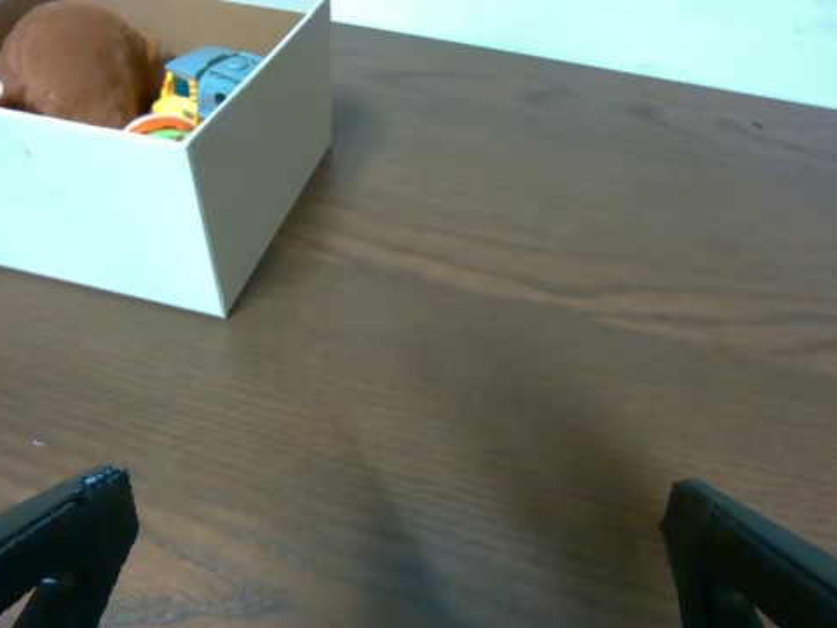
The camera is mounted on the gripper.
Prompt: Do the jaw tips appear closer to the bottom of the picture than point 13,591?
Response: No.

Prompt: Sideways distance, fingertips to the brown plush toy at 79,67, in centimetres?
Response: 18.3 centimetres left to line up with the brown plush toy at 79,67.

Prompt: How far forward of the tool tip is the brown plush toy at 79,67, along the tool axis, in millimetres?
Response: 278 millimetres in the pointing direction.

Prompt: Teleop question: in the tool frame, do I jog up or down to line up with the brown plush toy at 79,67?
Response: In the gripper's frame, the vertical direction toward the brown plush toy at 79,67 is up.

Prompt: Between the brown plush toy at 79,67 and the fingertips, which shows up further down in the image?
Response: The fingertips are further down in the image.

